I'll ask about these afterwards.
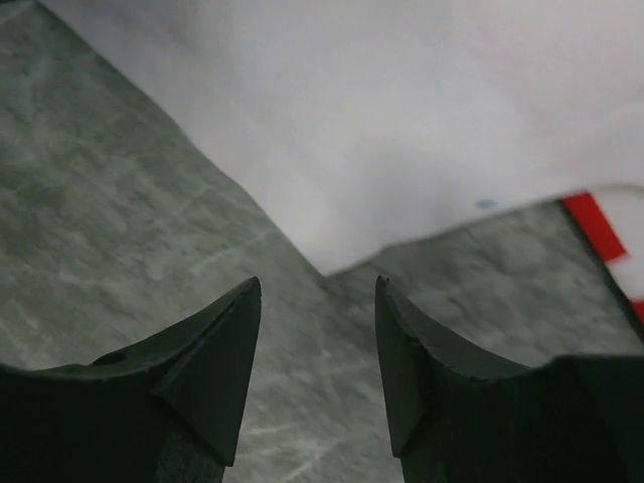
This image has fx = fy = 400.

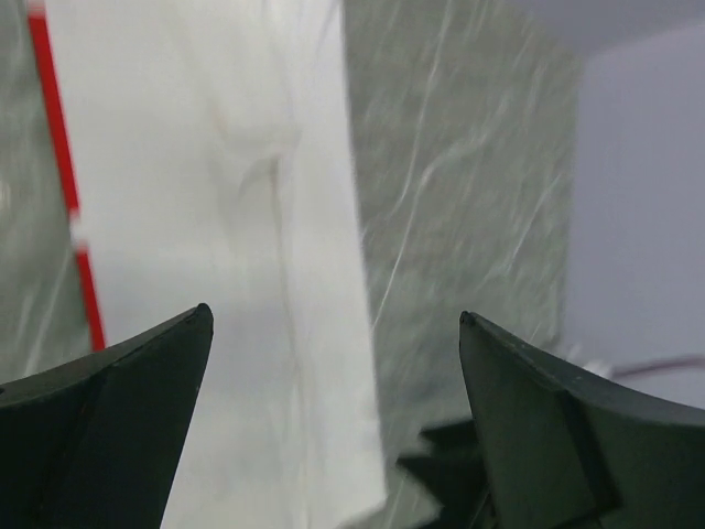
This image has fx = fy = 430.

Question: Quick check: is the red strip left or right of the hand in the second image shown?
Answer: left

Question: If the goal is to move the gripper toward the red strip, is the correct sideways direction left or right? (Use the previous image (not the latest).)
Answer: right

